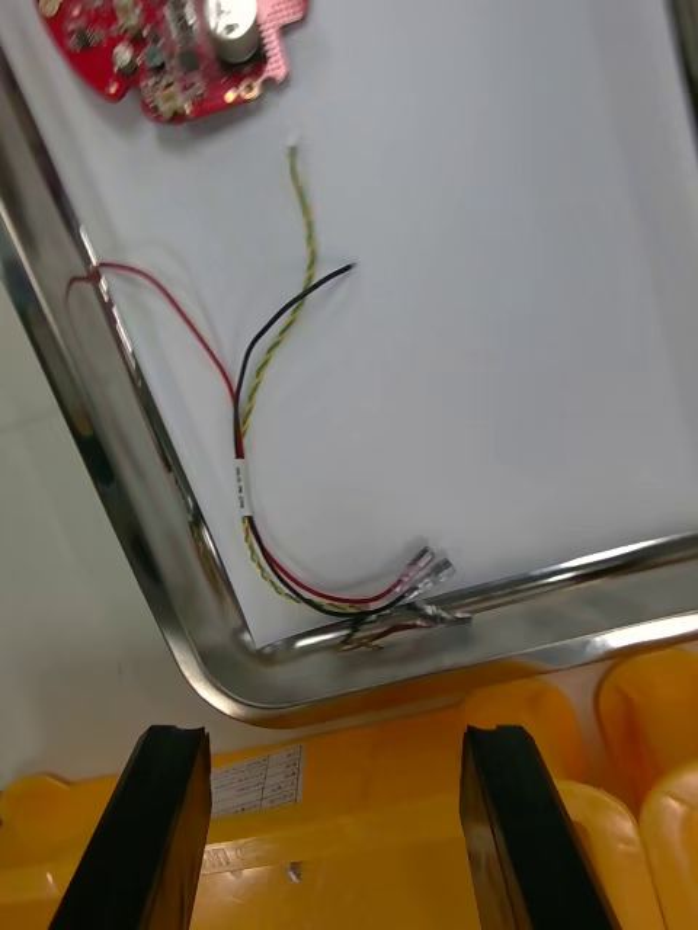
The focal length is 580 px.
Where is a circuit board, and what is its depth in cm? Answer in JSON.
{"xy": [175, 60], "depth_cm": 18.9}
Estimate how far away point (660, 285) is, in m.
0.20
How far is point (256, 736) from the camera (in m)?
0.27
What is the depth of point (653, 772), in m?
0.21
